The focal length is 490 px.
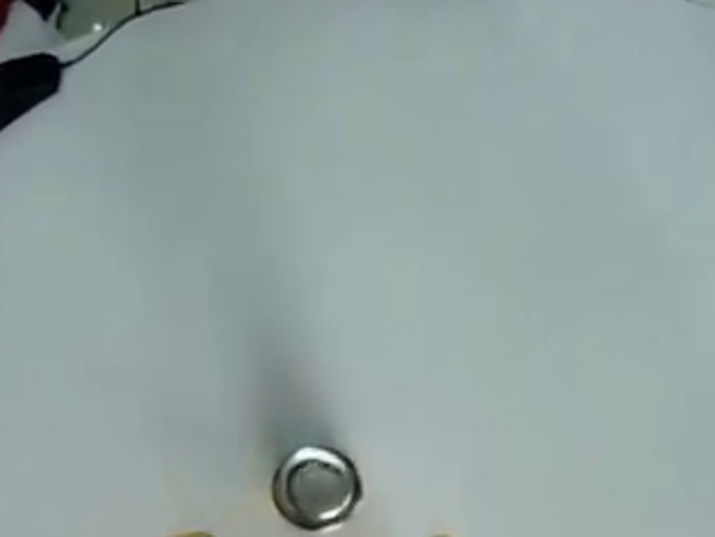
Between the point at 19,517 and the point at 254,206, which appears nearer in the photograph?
the point at 19,517

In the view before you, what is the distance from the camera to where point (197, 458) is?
19.9 centimetres

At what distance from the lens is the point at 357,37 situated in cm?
33.6

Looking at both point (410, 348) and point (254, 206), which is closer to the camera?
point (410, 348)

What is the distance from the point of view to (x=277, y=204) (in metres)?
0.262

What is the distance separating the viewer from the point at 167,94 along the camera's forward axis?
0.296 metres

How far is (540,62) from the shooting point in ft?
1.145

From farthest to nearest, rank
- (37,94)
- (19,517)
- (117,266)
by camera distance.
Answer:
(37,94)
(117,266)
(19,517)

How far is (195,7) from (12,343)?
0.295 meters

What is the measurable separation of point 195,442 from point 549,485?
173 mm

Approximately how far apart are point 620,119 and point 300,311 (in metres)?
0.293

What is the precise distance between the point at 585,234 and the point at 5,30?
3.212ft

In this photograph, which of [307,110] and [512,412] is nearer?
[512,412]

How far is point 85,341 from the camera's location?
8.55 inches

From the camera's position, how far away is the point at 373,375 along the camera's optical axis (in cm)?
22.5

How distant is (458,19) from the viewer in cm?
36.2

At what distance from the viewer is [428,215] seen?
26.8cm

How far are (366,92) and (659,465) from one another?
0.288 meters

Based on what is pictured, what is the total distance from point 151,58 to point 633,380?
15.01 inches

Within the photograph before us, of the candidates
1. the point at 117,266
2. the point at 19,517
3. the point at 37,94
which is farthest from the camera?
the point at 37,94

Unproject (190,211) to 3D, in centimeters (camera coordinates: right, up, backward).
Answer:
(-9.1, 3.3, -25.6)

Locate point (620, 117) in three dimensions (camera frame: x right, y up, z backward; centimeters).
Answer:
(21.0, 12.5, -33.4)

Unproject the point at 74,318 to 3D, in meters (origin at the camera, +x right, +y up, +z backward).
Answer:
(-0.147, -0.023, -0.222)
